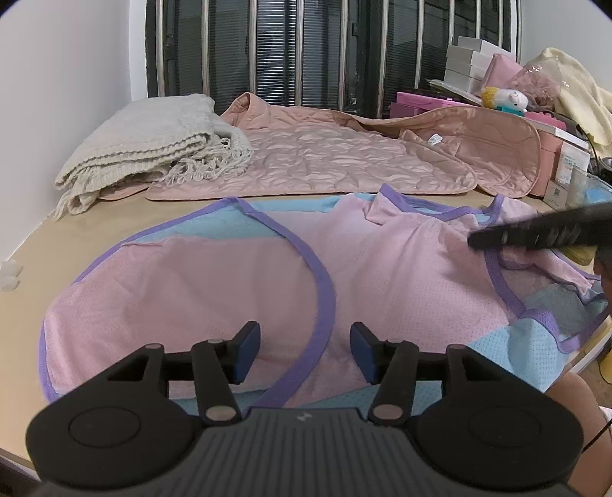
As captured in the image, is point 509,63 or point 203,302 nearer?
point 203,302

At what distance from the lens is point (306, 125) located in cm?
73.4

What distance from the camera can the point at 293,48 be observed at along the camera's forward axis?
0.687 meters

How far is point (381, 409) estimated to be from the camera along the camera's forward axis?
0.197 feet

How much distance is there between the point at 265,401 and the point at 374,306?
0.099m

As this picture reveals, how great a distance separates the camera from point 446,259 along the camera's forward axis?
0.229 metres

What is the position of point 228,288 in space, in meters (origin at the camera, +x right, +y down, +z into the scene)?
(-0.058, 0.021, 0.210)

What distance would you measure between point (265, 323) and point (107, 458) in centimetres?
14.7

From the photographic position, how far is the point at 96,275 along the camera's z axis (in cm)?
21.8

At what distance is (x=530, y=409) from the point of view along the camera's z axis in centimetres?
4.6

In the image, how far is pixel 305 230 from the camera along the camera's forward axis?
27.9cm

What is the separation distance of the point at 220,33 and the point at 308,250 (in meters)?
0.777

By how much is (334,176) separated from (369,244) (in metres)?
0.174

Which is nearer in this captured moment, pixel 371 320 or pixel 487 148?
pixel 371 320

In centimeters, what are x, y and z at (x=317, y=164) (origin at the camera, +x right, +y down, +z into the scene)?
(1.9, -15.2, 43.6)

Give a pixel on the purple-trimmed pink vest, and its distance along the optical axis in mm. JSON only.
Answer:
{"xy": [214, 283], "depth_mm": 215}

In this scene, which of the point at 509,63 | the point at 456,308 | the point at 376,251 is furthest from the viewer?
the point at 509,63

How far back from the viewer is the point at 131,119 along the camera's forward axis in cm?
40.2
